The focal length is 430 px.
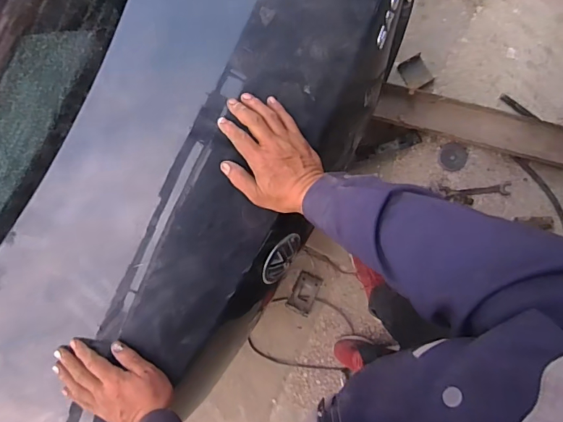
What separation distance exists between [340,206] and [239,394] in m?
1.253

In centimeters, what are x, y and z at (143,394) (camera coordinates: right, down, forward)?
(-20.0, 26.5, 62.3)

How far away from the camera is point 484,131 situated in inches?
55.39

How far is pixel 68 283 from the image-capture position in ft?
2.170

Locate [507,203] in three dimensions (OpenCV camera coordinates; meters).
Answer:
(0.730, -0.026, 1.427)

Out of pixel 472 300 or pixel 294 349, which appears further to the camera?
pixel 294 349

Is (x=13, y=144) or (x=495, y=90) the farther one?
(x=495, y=90)

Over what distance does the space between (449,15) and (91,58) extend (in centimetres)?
124.0

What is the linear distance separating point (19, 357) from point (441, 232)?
0.677 metres

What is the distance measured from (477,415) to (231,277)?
0.429m

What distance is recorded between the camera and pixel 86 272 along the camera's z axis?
2.165 ft

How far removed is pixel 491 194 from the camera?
1432mm

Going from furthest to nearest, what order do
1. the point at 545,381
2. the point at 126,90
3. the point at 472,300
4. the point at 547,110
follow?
the point at 547,110
the point at 126,90
the point at 472,300
the point at 545,381

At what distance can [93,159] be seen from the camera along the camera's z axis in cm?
64.1

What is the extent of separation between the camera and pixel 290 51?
2.114ft

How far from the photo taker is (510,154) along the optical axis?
141.9 cm

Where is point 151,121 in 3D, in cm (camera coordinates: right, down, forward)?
(-19.6, -13.5, 64.6)

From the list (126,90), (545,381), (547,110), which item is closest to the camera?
(545,381)

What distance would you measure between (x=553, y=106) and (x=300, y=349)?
3.779 feet

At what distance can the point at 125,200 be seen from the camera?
2.159ft

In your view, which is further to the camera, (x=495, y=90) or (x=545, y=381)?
(x=495, y=90)

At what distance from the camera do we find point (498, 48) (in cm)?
140.0

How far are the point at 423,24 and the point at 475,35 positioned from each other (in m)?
0.167
